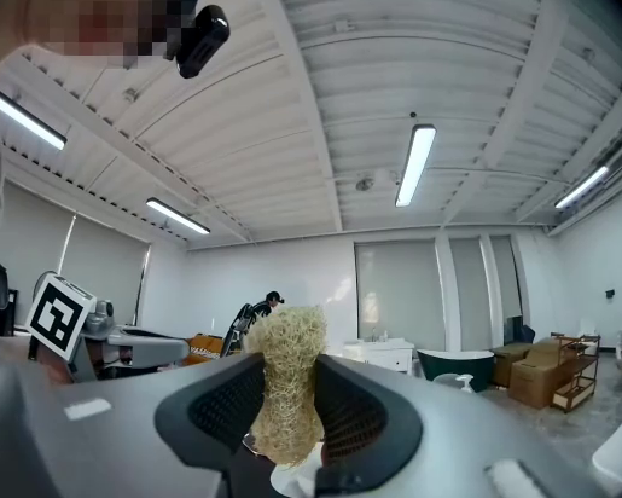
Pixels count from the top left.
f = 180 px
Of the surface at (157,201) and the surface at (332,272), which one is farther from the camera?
surface at (332,272)
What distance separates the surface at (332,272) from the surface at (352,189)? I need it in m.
1.41
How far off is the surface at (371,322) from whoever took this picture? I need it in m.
2.76
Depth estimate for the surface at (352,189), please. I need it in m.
2.31
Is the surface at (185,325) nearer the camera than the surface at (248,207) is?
No
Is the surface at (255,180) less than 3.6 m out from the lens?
Yes
